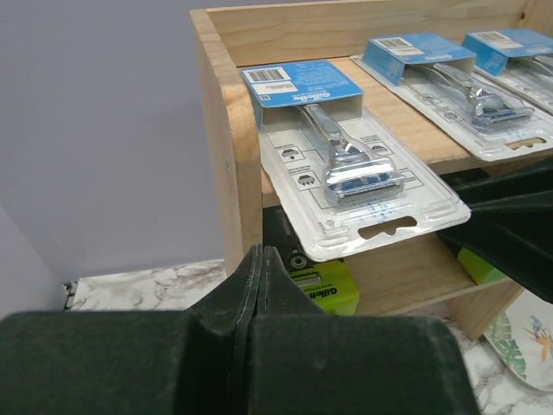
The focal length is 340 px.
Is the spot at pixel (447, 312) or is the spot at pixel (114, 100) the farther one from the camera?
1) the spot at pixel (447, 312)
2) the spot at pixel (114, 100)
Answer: 1
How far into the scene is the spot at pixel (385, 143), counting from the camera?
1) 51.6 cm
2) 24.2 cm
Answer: 2
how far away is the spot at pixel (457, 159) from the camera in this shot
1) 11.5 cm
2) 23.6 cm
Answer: 2
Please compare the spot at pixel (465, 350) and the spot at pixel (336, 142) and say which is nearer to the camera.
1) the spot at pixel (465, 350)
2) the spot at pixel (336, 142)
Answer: 2
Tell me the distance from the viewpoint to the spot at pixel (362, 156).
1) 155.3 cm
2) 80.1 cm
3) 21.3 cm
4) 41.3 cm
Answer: 3
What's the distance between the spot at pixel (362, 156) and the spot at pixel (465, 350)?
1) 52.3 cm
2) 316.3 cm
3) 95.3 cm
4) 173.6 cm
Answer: 1
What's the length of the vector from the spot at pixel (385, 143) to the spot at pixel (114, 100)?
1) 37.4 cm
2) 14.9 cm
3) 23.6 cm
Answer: 1
